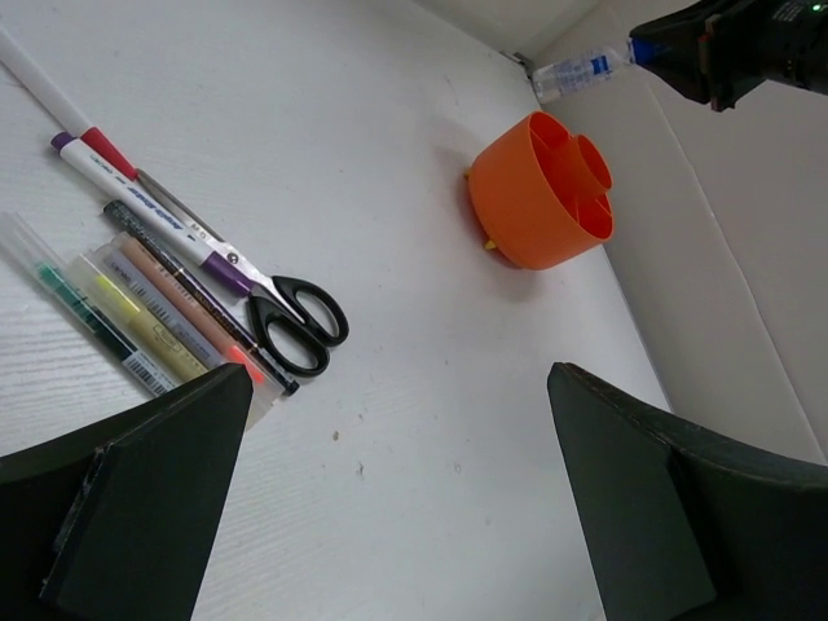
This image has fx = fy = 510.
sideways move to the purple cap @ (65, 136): 17.5 centimeters left
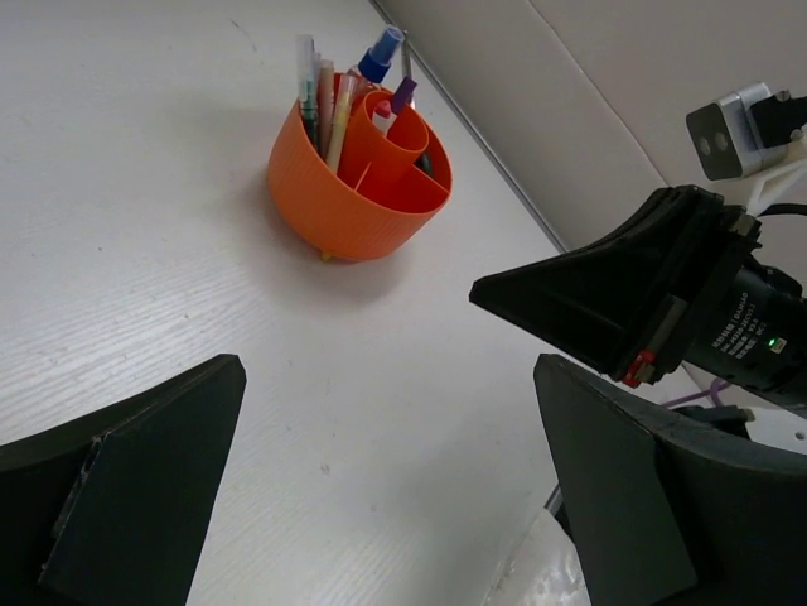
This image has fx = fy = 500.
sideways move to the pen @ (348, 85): 3.9 centimeters left
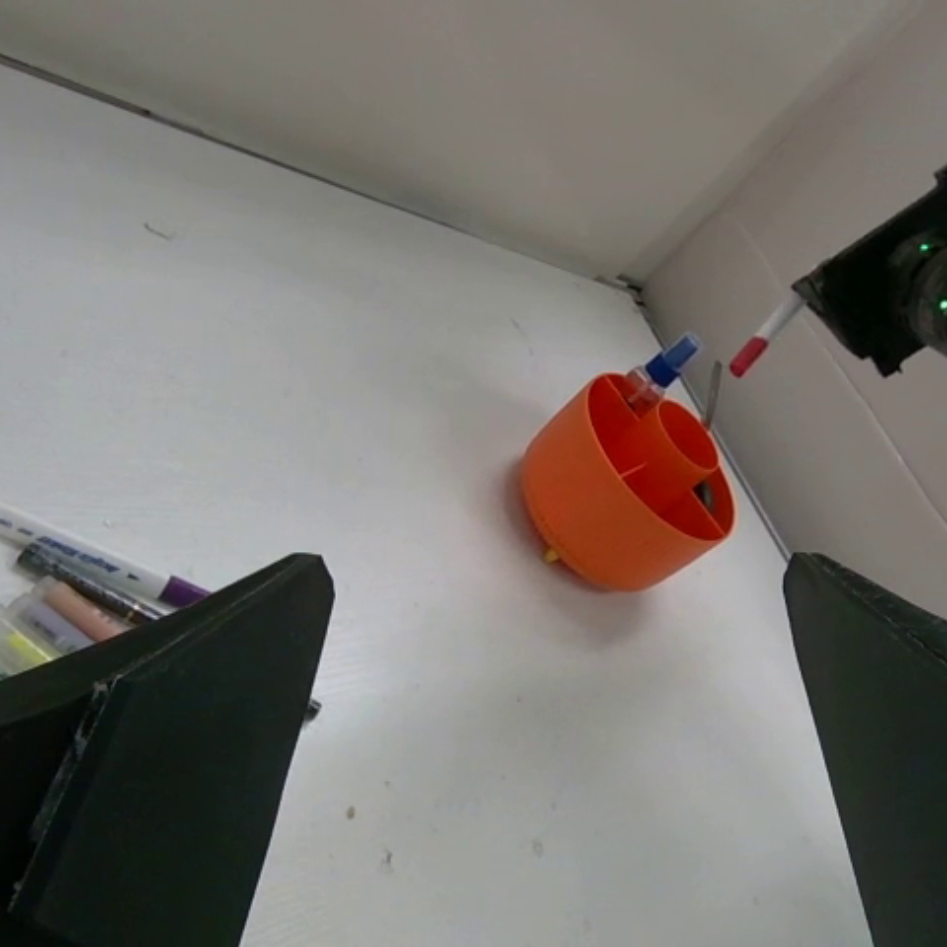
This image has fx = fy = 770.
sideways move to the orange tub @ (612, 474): 2.4 centimeters right
